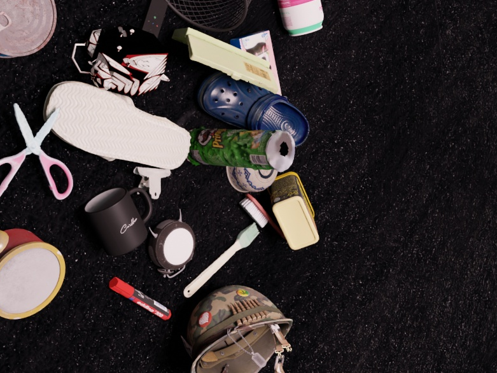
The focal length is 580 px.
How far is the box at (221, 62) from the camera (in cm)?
106.9
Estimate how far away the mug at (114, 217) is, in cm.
98.4
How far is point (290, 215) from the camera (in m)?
1.204
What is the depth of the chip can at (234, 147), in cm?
105.1
